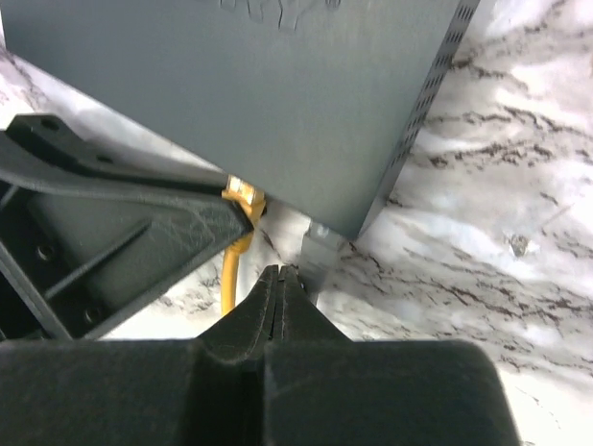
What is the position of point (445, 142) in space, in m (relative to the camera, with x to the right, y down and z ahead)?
(0.042, -0.023, 0.107)

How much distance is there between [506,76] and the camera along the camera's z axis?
0.093m

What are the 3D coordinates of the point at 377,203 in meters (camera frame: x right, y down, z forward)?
(0.022, -0.005, 0.104)

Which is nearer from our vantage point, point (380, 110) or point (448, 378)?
point (448, 378)

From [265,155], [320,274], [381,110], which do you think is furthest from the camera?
[320,274]

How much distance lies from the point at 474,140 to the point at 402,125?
30 millimetres

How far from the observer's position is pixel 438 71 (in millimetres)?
88

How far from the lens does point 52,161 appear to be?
0.160 m

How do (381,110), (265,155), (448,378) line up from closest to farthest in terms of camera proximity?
(448,378) → (381,110) → (265,155)

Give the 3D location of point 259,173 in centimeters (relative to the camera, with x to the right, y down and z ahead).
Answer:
(-1.1, -1.4, 11.0)

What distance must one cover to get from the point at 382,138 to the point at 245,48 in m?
0.043

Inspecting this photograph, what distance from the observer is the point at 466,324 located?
0.417ft

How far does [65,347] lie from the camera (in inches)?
1.33

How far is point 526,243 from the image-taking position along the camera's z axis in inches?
4.21

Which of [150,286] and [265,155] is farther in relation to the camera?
[150,286]

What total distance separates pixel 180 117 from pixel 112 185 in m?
0.040

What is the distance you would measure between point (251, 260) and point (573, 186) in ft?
0.392

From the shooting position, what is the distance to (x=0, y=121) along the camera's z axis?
0.767 ft

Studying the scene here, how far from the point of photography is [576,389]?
0.117 meters

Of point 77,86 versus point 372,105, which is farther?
point 77,86

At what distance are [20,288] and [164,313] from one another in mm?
98

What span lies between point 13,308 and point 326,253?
4.91 inches

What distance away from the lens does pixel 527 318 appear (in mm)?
116
